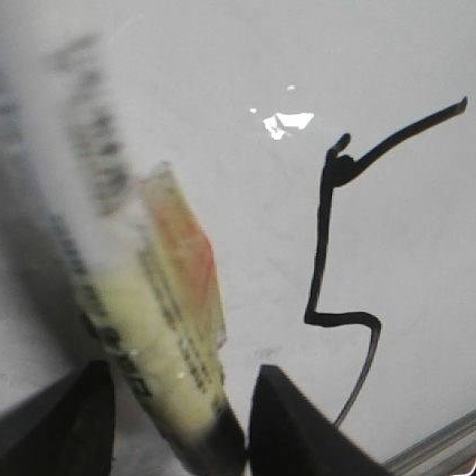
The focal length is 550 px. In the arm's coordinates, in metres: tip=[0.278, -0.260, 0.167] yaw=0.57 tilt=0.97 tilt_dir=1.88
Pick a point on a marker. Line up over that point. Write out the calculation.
Marker: at (149, 336)
Where the gripper would land: (179, 402)
Offset right in the image ≈ -0.017 m
Offset up in the image ≈ 0.001 m
Image right, in the arm's axes = (cos(yaw), sin(yaw)) = (cos(0.57), sin(0.57)) = (0.842, 0.540)
Image up, in the arm's axes = (-sin(yaw), cos(yaw)) = (-0.540, 0.842)
Move = offset right * image right + offset up * image up = -0.017 * (0.842, 0.540) + 0.001 * (-0.540, 0.842) = (-0.015, -0.008) m
Target = tip + move = (0.278, -0.260) + (-0.015, -0.008) = (0.263, -0.268) m
Length of the move = sqrt((-0.015)^2 + (-0.008)^2) = 0.017 m
Lined up to begin with (within 0.02 m)? 0.017 < 0.02, so yes
